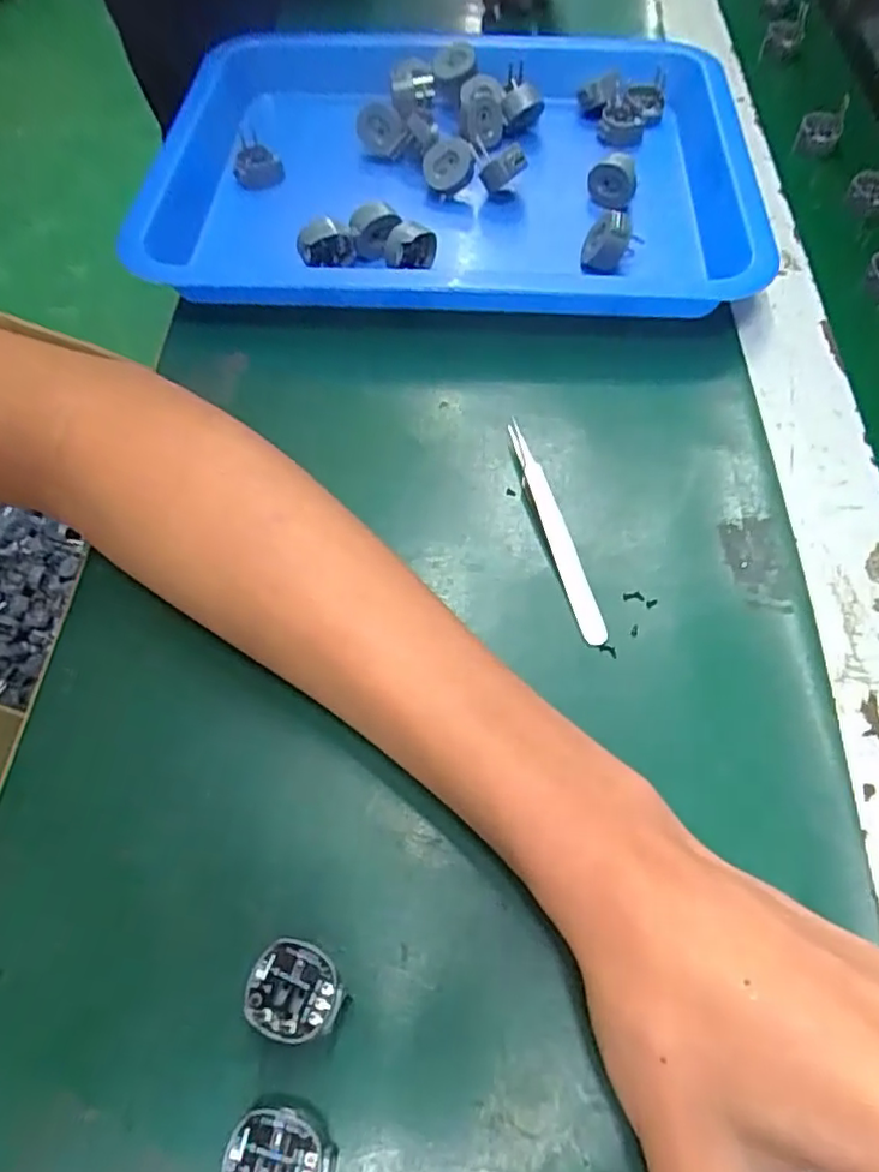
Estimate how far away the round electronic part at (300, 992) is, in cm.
21.5
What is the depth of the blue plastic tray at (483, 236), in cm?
42.5
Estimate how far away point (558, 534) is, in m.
0.299
